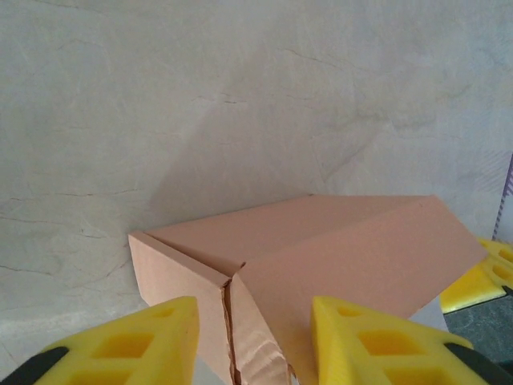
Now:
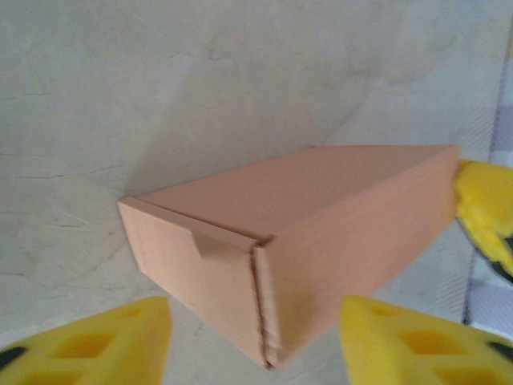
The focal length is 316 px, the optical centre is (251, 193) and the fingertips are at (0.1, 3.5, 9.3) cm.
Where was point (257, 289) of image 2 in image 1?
[228, 318]
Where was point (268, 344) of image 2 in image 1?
[236, 367]
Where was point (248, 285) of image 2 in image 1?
[221, 314]
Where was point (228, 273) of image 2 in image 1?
[208, 303]
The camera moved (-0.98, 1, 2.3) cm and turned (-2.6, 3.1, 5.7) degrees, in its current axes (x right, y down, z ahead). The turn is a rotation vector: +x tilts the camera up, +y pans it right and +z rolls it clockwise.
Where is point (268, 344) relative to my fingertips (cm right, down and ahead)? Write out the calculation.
In image 1: (236, 367)
Lens distortion: small
Corrected for the turn = (236, 367) rotated by (2.6, -3.1, -5.7) degrees = (236, 351)
Parallax in x = 236 - 268 = -32 px
Pixels from centre = 236 - 251 = -15 px
Depth = (focal length * move right - pixels from centre * move ahead) / parallax = (316 * (-0.98) - (-15) * 2.3) / (-32) = (-309.68 - (-34.5)) / (-32) = -275.18 / (-32) = 8.6 cm
Right of the camera = (x - centre x) * depth / focal length = (268 - 251) * 8.6 / 316 = 0.5 cm
Down from the camera = (y - centre y) * depth / focal length = (344 - 193) * 8.6 / 316 = 4.1 cm
From the fingertips = (right, down, depth) - fingertips = (0.5, 4.1, 8.6) - (0.1, 3.5, 9.3) = (0.4, 0.6, -0.7) cm
Between the fingers? yes
